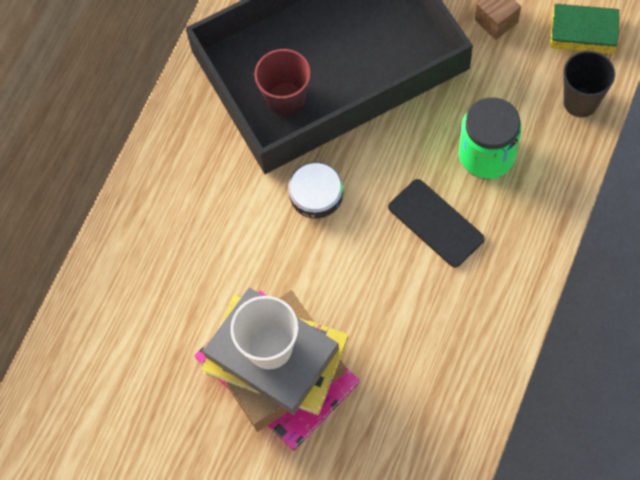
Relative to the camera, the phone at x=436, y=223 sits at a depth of 7 feet.
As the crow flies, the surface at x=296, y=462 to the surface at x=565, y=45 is 3 feet.
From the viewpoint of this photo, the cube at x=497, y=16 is 7 feet away.
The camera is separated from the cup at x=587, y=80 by 7 feet.
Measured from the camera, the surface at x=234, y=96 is 7 feet away.
